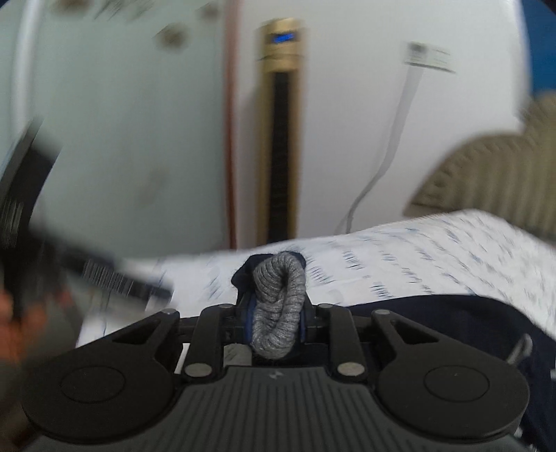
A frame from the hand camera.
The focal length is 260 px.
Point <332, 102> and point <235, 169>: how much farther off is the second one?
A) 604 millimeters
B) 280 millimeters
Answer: B) 280 millimeters
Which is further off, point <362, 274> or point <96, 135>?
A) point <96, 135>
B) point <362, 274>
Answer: A) point <96, 135>
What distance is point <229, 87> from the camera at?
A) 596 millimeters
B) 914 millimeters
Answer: B) 914 millimeters
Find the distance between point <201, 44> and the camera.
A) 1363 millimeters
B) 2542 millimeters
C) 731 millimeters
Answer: C) 731 millimeters
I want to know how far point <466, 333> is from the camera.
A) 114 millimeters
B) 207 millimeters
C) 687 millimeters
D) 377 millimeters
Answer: B) 207 millimeters
